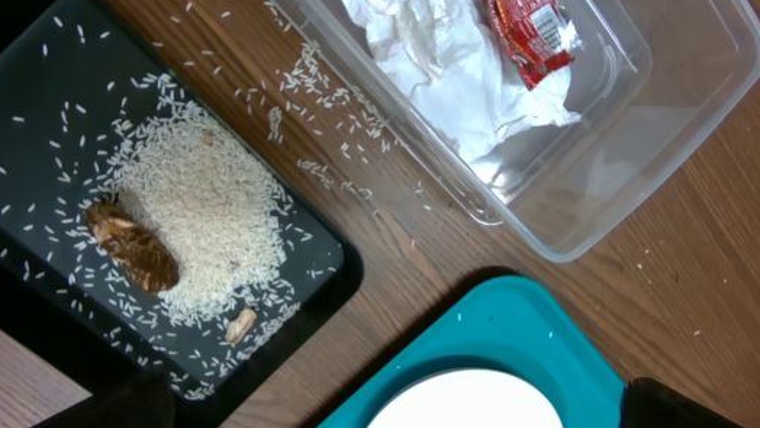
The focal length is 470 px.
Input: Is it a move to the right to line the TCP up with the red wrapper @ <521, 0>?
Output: Yes.
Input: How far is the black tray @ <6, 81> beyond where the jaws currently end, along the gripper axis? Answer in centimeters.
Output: 22.0
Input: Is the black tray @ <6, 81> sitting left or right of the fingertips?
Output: left
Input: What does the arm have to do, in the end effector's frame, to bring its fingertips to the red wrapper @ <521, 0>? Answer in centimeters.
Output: right by 8.0 / up by 7.2 / forward by 27.6
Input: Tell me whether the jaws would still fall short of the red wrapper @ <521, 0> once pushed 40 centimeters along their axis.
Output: No.
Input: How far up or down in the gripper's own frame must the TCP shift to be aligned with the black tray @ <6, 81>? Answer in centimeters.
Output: up by 2.9
